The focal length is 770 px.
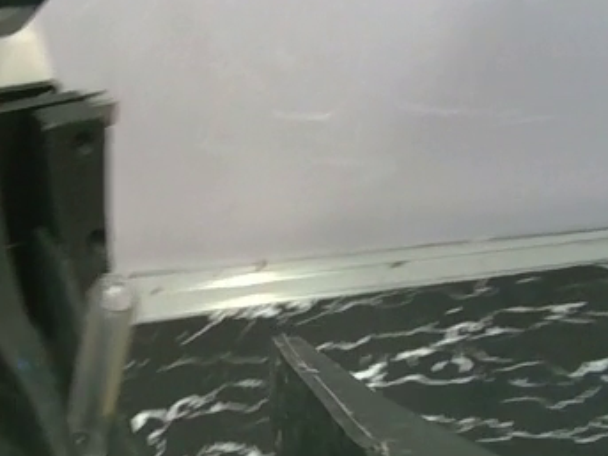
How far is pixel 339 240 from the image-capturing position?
86.3cm

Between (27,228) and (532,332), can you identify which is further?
(532,332)

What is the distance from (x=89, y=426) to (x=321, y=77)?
53.8 cm

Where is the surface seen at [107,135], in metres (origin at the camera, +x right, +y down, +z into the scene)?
(-0.061, -0.029, 0.234)

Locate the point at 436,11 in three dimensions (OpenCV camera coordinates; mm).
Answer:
(109, -185, 701)

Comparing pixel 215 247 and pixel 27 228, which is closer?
pixel 27 228

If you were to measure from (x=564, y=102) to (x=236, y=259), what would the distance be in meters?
0.356

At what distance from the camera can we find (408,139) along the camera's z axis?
78.9 cm

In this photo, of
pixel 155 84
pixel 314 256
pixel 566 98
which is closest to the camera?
pixel 155 84

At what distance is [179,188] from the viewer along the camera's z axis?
2.525 feet

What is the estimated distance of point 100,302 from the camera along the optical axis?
193 mm

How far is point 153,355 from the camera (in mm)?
698

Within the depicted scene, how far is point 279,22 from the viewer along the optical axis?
26.48 inches

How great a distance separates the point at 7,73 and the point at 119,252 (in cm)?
60.2

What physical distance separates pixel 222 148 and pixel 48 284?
520 millimetres

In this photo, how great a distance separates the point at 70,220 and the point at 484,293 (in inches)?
23.65

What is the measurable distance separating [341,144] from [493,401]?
0.273 meters

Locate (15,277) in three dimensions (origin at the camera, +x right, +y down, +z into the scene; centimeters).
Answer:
(-8.7, 1.5, 22.0)

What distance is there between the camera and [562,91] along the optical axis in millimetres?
789

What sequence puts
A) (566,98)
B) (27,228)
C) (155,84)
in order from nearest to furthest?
(27,228) → (155,84) → (566,98)

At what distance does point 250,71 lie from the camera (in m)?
0.698

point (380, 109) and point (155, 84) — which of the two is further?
point (380, 109)

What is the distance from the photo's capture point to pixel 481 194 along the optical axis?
85.8 cm
